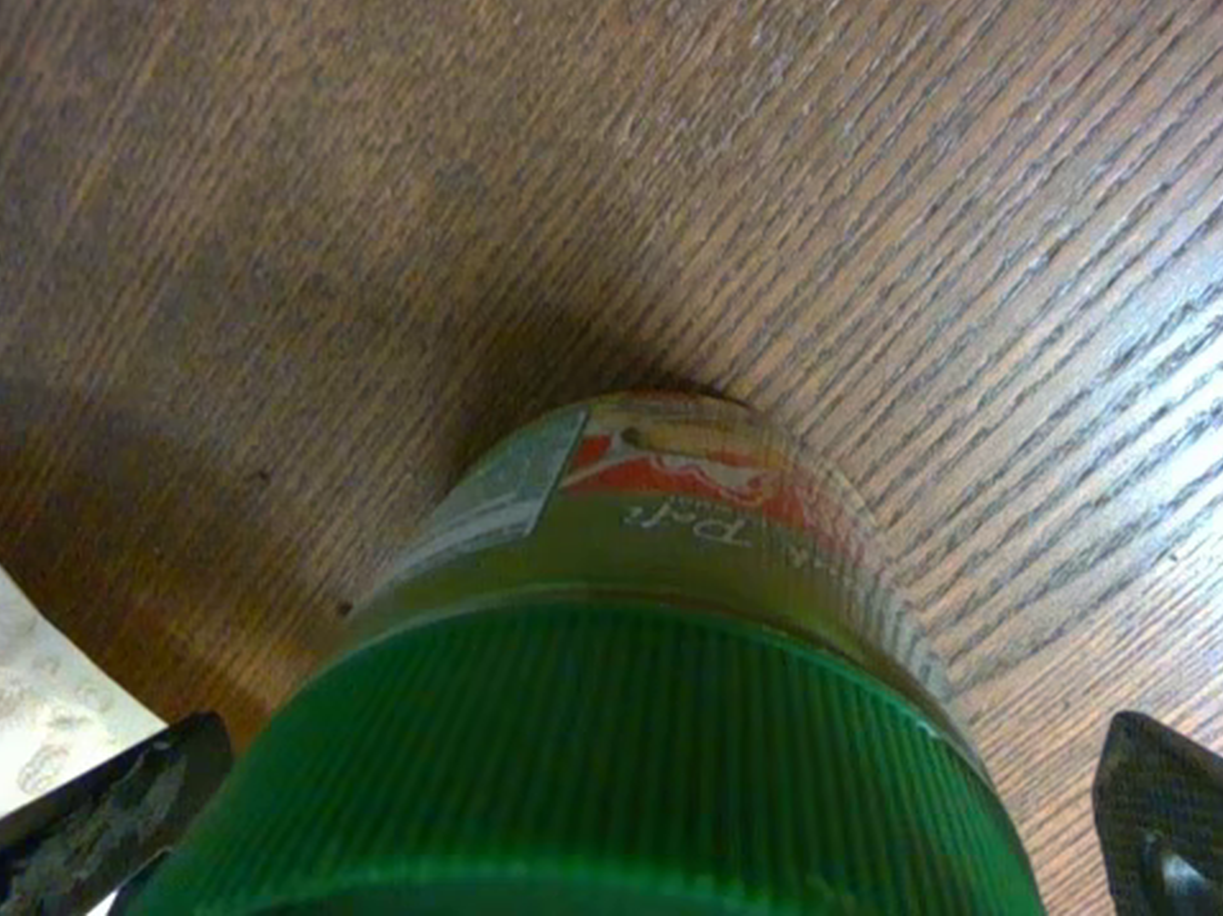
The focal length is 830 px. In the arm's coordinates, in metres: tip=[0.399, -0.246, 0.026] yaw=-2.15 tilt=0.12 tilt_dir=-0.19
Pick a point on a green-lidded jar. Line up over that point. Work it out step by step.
Green-lidded jar: at (620, 725)
Spot straight below the gripper: (683, 613)
Error right in the image ≈ -0.001 m
Error up in the image ≈ 0.034 m, after correcting for the viewing angle (in raw pixels, the point is below the landing spot)
Image right, in the arm's axes = (cos(yaw), sin(yaw)) = (cos(-2.15), sin(-2.15)) = (-0.547, -0.837)
Image up, in the arm's axes = (-sin(yaw), cos(yaw)) = (0.837, -0.547)
Move = error right × image right + error up × image up = -0.001 × (-0.547, -0.837) + 0.034 × (0.837, -0.547) = (0.029, -0.018) m
Target = tip + move = (0.399, -0.246) + (0.029, -0.018) = (0.428, -0.264) m
Distance to move = √(0.029² + (-0.018)²) = 0.034 m
Lined up to begin with (within 0.02 m)? 0.034 ≥ 0.02, so no
